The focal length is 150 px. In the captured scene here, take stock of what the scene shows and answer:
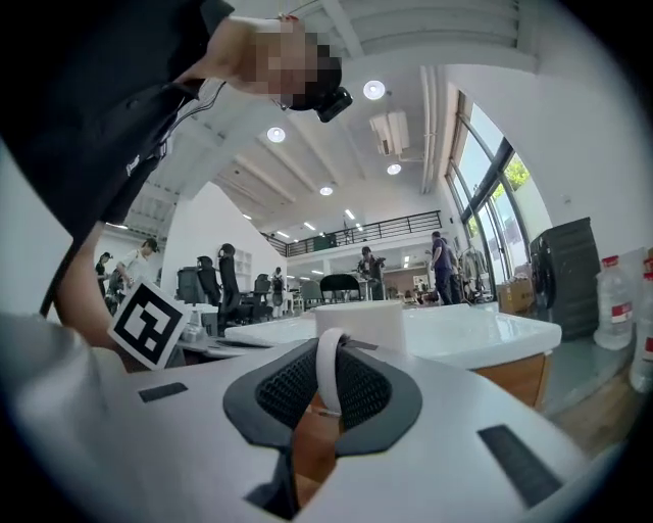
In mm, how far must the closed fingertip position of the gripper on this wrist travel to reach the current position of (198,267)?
2312

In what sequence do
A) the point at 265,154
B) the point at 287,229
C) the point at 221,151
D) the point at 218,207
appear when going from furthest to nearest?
1. the point at 287,229
2. the point at 265,154
3. the point at 218,207
4. the point at 221,151

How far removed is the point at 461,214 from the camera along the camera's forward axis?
388.4 cm

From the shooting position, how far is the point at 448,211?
4.38 metres

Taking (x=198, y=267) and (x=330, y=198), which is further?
(x=330, y=198)

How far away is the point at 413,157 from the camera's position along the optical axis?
443.8 cm

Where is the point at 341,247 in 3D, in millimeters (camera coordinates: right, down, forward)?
(567, -753, 6658)

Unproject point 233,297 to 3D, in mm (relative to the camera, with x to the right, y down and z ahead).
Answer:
(-972, 334, 1418)

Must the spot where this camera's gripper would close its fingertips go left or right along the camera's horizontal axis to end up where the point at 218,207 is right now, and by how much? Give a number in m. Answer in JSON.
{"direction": "left", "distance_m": 2.866}

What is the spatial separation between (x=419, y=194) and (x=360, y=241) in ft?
10.70

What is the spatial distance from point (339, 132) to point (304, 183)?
2.90 meters

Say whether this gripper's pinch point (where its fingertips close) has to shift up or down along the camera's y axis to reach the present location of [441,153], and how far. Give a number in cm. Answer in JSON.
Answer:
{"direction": "up", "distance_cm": 340.5}

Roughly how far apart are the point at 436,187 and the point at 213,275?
718.8 centimetres

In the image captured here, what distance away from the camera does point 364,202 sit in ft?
21.58

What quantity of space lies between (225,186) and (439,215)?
9.14 m

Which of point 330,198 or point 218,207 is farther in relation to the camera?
point 330,198

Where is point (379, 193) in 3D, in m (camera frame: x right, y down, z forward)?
(2.254, -3.175, 6.319)

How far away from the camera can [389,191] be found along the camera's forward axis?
613.3 cm

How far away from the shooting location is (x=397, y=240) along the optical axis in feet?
18.71

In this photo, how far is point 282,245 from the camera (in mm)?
8070

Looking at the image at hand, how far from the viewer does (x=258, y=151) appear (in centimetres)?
472.0

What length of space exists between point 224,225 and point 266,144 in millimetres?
3327

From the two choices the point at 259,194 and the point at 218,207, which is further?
the point at 259,194

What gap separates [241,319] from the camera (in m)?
1.49

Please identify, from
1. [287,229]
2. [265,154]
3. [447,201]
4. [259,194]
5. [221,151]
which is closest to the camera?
[221,151]

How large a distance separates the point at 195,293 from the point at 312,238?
5974 mm

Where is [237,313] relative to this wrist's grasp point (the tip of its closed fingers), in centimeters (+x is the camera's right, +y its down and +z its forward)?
(-93.3, 44.3, 131.7)
